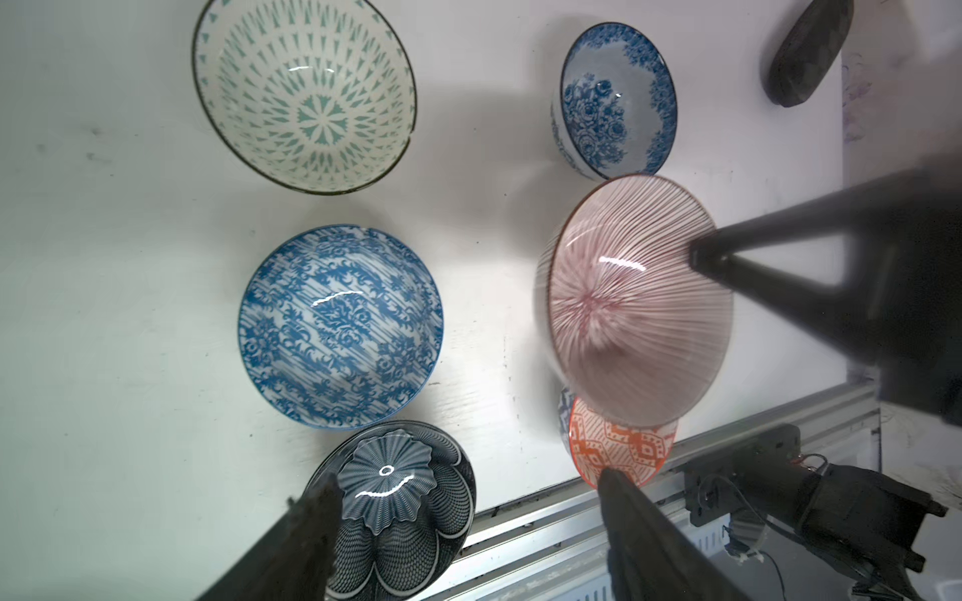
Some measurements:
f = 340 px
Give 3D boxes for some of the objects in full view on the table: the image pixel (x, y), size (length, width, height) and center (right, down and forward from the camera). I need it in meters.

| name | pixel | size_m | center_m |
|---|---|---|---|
| blue floral bowl | [340, 327] | [0.116, 0.115, 0.053] | [-0.091, 0.014, 0.234] |

